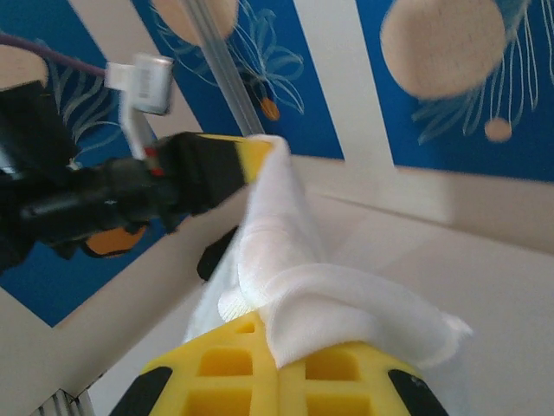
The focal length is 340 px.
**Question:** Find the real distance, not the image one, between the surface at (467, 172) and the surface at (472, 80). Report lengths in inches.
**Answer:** They're about 6.4 inches apart.

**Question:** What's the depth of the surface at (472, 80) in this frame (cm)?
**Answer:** 47.6 centimeters from the camera.

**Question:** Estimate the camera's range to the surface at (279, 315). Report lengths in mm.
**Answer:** Roughly 75 millimeters.

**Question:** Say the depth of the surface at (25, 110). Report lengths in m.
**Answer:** Somewhere near 0.227 meters.

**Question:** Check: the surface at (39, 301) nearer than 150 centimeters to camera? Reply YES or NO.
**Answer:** YES.

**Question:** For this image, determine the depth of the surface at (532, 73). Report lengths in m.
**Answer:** Close to 0.423 meters.

